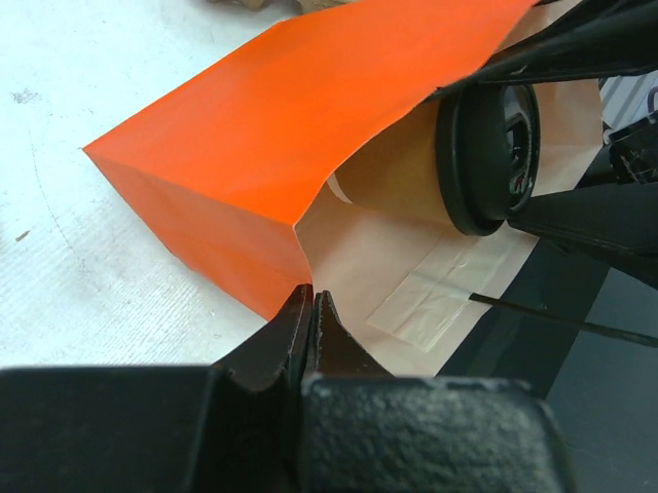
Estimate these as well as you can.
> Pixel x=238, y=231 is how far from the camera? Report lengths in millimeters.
153 mm
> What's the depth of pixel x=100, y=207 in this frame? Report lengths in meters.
0.358 m
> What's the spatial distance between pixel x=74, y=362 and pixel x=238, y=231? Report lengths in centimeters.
26.5 cm
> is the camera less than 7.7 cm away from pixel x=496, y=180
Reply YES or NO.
NO
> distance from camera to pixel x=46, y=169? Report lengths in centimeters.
35.2 cm
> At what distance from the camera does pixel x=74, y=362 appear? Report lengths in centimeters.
32.8 cm
